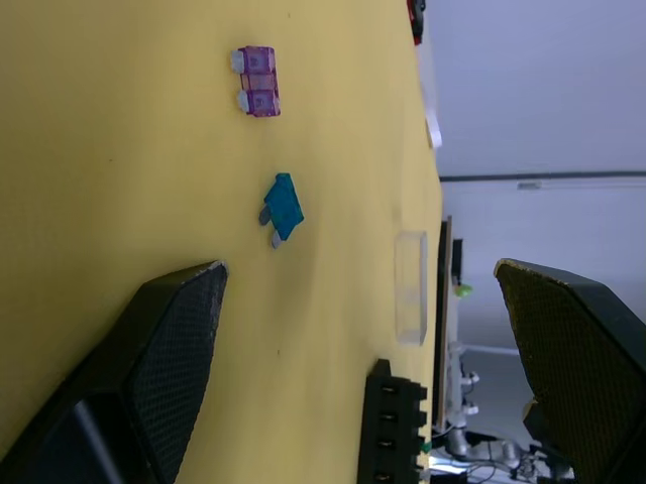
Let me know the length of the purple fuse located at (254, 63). 19 mm
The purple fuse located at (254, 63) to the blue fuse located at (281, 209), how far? 44 mm
